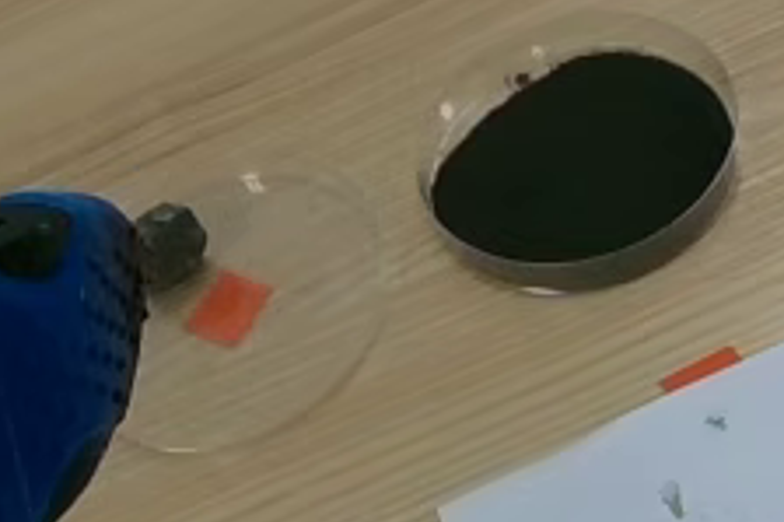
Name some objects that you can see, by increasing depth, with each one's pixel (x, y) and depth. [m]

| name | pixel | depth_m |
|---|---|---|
| clear petri dish | [281, 310] | 0.372 |
| black powder | [593, 155] | 0.373 |
| clear petri dish | [579, 152] | 0.375 |

